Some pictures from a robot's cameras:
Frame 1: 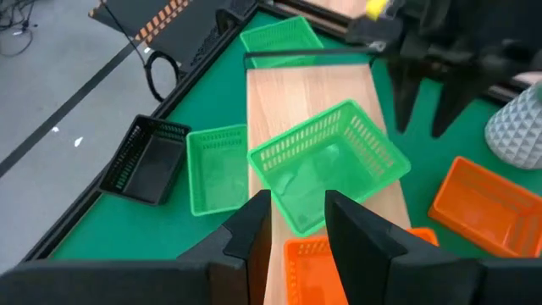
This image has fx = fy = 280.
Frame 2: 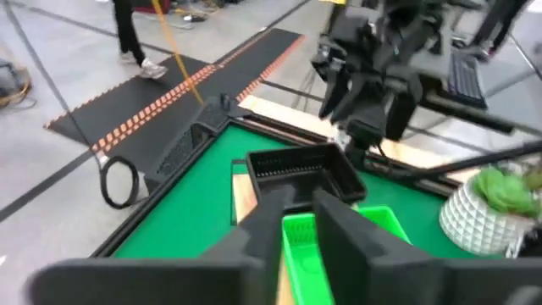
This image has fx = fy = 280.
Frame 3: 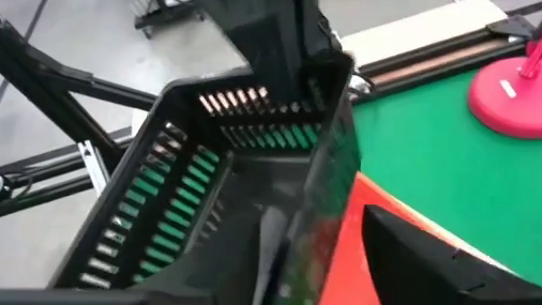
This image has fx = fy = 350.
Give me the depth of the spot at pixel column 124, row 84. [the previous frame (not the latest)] approximately 2327mm
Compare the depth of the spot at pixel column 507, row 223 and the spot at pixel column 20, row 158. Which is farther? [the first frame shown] the spot at pixel column 20, row 158
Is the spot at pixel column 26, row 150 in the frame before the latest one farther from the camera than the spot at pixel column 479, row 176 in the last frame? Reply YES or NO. YES
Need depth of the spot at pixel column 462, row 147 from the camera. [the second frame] approximately 2335mm
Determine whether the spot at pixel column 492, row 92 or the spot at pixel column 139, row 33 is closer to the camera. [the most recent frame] the spot at pixel column 492, row 92
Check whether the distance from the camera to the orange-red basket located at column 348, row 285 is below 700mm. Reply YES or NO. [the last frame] YES
